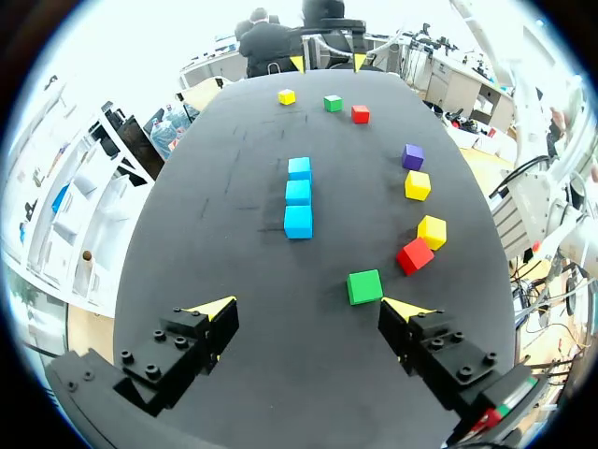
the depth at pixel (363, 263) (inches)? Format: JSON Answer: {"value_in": 8.9}
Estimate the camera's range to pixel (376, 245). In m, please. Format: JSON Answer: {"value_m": 0.235}
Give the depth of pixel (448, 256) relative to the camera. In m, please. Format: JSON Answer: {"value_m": 0.215}
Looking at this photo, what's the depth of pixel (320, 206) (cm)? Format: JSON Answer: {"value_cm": 26.8}
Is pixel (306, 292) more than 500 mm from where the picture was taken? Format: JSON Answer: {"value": false}
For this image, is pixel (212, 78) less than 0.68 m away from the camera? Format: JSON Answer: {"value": false}
